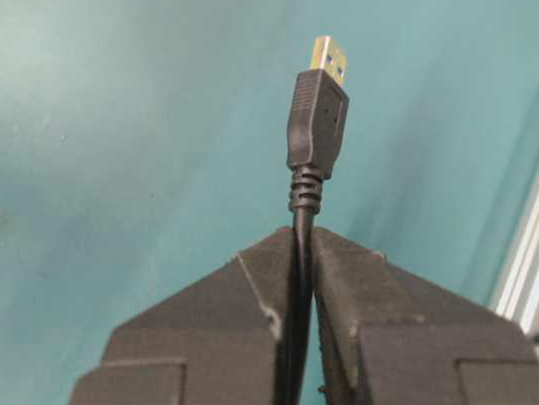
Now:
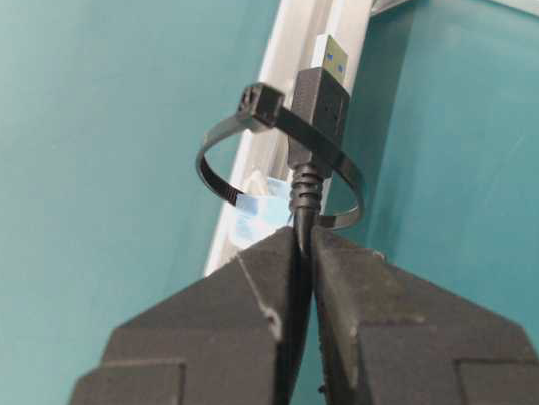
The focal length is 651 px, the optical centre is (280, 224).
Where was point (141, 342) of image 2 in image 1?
on the gripper
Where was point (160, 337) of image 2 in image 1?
on the gripper
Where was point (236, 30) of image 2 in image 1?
[508, 180]
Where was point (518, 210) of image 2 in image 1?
out of view
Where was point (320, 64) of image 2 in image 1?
moved
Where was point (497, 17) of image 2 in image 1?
out of view
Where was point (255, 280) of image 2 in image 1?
on the gripper
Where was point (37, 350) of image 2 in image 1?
out of view
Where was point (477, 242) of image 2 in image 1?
out of view
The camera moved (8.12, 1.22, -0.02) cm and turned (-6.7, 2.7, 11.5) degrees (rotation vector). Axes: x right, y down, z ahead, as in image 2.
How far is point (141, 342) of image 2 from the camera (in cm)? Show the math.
Match in image 1: it moves with the camera, so can't triangulate
Depth: about 7.7 cm
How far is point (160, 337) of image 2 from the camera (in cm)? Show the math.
Match in image 1: it moves with the camera, so can't triangulate
Depth: about 7.8 cm
